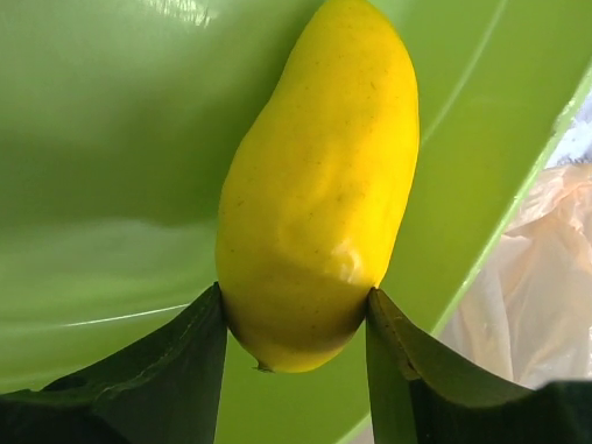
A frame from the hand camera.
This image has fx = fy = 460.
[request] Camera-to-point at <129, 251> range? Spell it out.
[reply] seven inches
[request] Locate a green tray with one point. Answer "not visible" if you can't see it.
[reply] <82, 131>
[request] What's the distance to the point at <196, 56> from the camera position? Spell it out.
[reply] six inches
